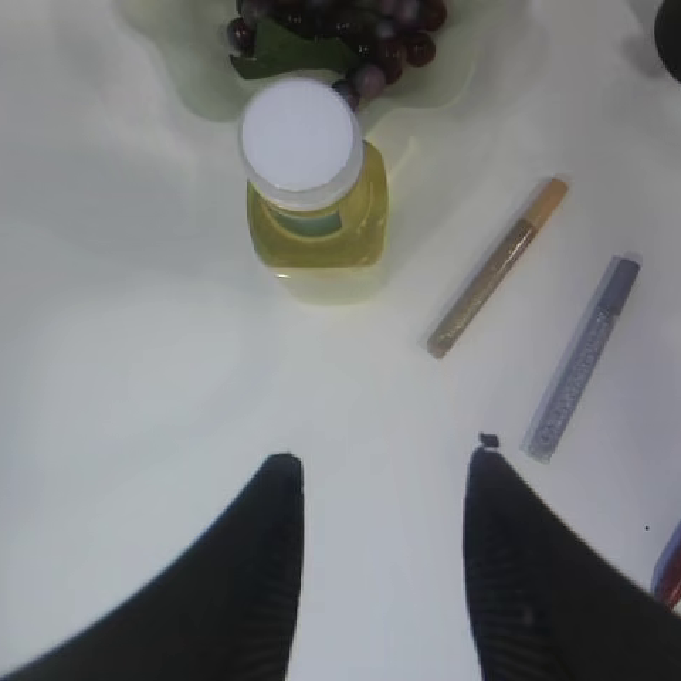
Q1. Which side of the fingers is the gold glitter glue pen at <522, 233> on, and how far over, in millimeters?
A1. 86 millimeters right.

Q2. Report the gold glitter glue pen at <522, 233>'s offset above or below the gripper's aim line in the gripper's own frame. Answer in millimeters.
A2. 30 millimeters down.

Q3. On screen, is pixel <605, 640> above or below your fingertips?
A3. Below.

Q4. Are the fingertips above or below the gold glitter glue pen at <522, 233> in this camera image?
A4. Below.

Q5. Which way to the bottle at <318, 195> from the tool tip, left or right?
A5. Left.

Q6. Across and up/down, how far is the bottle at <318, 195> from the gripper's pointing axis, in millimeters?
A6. 21 millimeters left and 28 millimeters up.

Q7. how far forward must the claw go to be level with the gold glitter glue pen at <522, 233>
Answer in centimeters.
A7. 30.8 centimeters.

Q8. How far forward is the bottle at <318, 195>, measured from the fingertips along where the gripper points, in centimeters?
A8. 12.8 centimeters.

